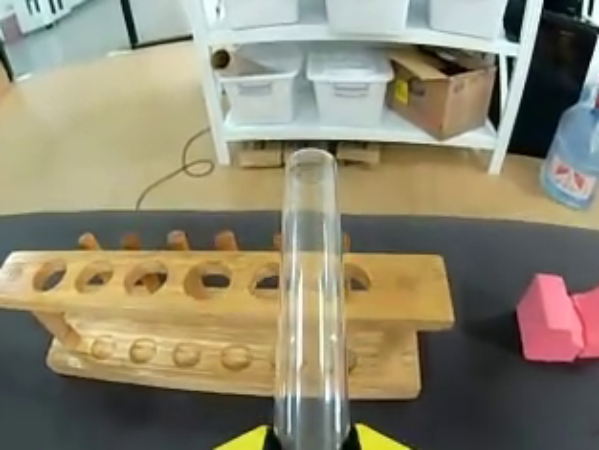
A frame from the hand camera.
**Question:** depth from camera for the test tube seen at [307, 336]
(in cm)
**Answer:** Around 11.4 centimetres.

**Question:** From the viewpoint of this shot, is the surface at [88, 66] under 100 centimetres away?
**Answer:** no

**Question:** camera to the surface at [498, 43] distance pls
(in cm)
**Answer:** Looks like 117.7 centimetres.

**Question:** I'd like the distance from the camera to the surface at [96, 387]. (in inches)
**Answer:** 8.8 inches, roughly.

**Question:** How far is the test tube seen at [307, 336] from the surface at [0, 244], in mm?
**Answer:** roughly 372 millimetres

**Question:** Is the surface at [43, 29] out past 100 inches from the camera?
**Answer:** yes

